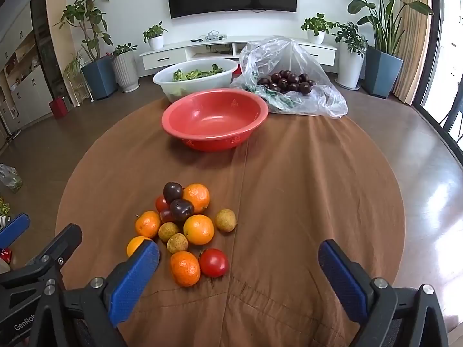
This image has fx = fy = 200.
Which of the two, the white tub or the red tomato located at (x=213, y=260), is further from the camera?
The white tub.

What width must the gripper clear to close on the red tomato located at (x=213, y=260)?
3.0 centimeters.

